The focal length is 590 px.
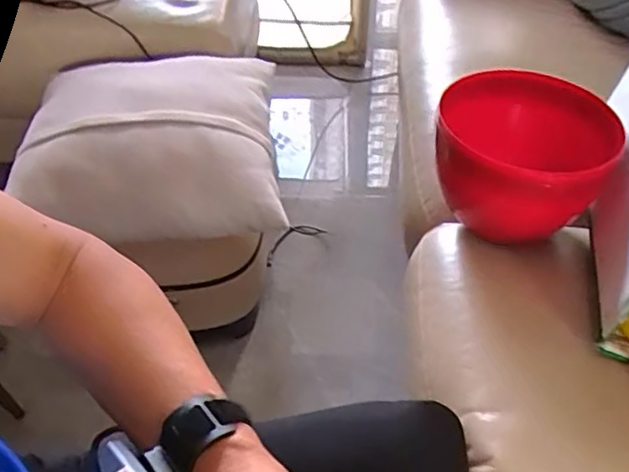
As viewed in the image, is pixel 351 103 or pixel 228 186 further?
pixel 351 103

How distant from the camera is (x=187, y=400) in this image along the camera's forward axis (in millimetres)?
373

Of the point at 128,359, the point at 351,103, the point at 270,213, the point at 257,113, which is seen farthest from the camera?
the point at 351,103

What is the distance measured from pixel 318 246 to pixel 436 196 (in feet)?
1.775

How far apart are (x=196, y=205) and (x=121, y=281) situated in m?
0.415

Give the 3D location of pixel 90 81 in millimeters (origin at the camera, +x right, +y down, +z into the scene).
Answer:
(-384, -265, 1031)

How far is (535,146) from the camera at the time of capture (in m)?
0.749

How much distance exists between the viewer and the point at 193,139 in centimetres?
85.0

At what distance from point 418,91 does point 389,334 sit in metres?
0.473

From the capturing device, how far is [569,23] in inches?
39.74

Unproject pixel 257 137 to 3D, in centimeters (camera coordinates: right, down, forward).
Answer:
(-8.7, -15.2, 91.6)

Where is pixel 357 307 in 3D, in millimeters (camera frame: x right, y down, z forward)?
(90, 148, 1207)

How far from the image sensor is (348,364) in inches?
44.23

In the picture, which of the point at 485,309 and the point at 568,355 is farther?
the point at 485,309

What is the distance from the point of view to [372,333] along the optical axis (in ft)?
3.803

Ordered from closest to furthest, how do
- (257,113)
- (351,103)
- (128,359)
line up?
(128,359)
(257,113)
(351,103)

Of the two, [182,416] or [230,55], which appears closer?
[182,416]

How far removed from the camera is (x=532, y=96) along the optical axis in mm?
714

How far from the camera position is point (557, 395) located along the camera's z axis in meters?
0.532

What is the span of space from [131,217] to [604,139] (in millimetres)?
640

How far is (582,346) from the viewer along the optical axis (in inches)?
22.26

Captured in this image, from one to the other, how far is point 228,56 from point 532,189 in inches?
24.90

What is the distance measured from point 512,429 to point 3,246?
17.17 inches
